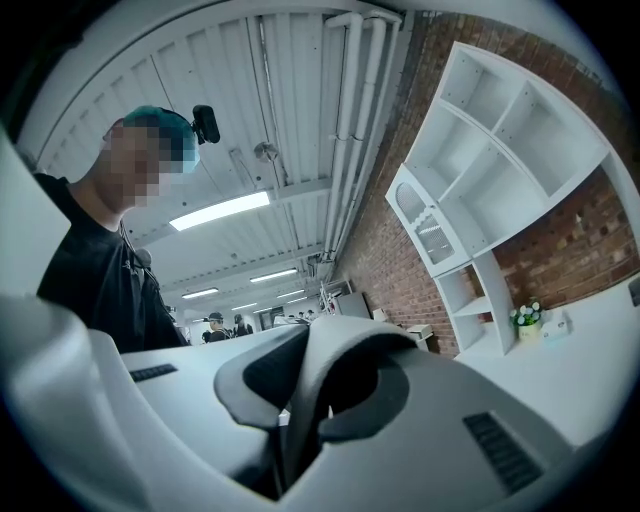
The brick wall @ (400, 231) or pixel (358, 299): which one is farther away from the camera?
Pixel (358, 299).
